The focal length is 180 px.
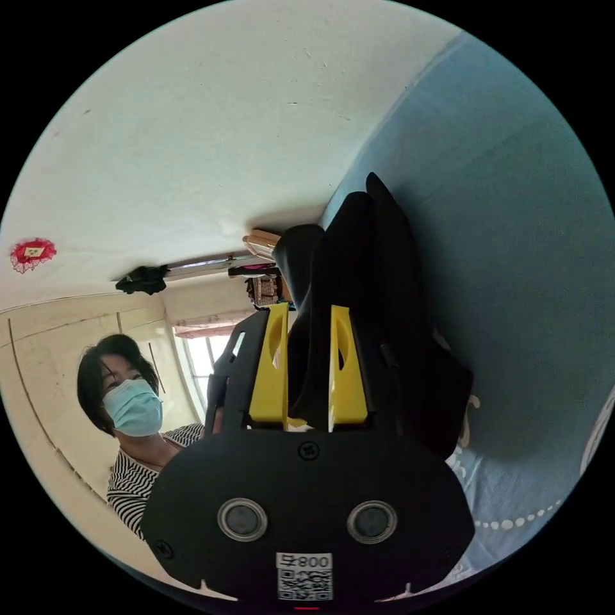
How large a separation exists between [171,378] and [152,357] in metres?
0.734

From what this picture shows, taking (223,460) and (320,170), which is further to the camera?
(320,170)

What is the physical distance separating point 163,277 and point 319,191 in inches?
52.57

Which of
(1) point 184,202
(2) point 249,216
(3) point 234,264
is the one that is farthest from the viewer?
(3) point 234,264

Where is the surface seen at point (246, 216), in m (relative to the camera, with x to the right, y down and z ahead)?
(-0.233, -0.350, 0.573)

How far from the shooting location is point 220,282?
3.185m

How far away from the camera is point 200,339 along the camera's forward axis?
11.408 ft

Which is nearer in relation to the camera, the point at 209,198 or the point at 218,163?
the point at 218,163

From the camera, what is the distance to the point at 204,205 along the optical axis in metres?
0.431

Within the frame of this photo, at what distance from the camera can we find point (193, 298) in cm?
314.4

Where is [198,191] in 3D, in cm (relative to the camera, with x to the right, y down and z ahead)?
(-29.1, -31.6, 35.0)

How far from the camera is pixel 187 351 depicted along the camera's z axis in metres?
3.450

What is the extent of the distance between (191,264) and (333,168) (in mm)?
1254

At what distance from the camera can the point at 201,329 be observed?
3267 millimetres

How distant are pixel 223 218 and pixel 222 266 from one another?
722 millimetres

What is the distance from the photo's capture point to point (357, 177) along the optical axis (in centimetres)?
32.8

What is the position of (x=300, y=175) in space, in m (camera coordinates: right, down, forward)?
(-0.024, -0.330, 0.357)

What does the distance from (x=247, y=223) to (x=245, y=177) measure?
1.097ft

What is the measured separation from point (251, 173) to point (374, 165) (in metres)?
0.269

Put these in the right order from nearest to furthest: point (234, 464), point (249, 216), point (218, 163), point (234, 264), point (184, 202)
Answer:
point (234, 464) < point (218, 163) < point (184, 202) < point (249, 216) < point (234, 264)

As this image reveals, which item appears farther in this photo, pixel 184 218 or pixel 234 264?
pixel 234 264

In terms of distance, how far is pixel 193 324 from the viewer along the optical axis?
3203mm

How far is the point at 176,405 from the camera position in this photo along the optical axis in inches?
119.14
